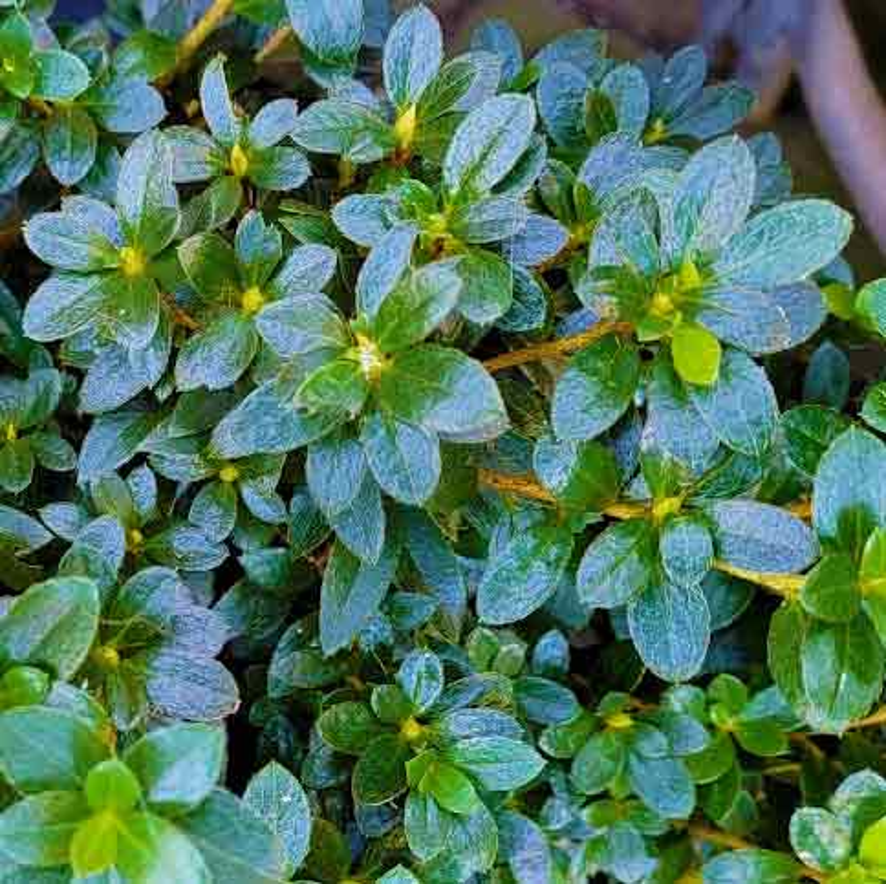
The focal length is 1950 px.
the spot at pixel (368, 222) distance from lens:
38 centimeters
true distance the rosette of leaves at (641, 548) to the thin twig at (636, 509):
1 centimeter
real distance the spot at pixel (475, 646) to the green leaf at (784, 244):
11 centimeters
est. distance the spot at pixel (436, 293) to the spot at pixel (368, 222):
4 centimeters
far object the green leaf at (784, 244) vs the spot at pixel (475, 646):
the spot at pixel (475, 646)
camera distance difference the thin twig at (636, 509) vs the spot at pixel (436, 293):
6 centimeters
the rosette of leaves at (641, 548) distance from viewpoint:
39 centimeters
